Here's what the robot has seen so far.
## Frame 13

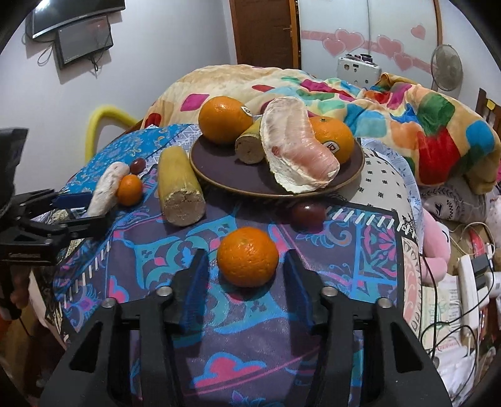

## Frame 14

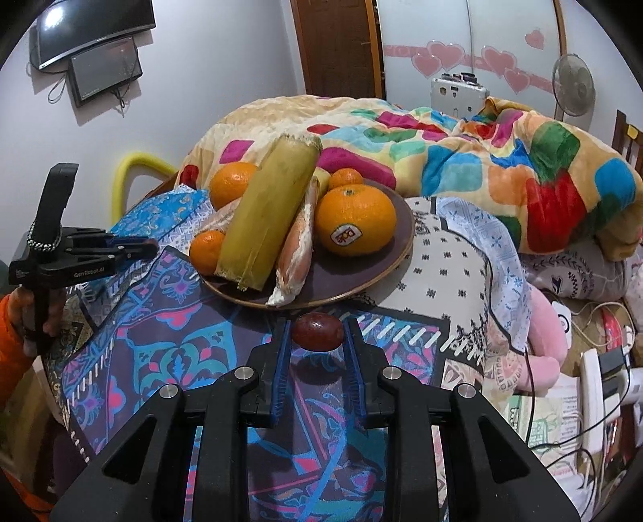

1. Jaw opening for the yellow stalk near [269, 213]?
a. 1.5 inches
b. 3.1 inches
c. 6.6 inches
a
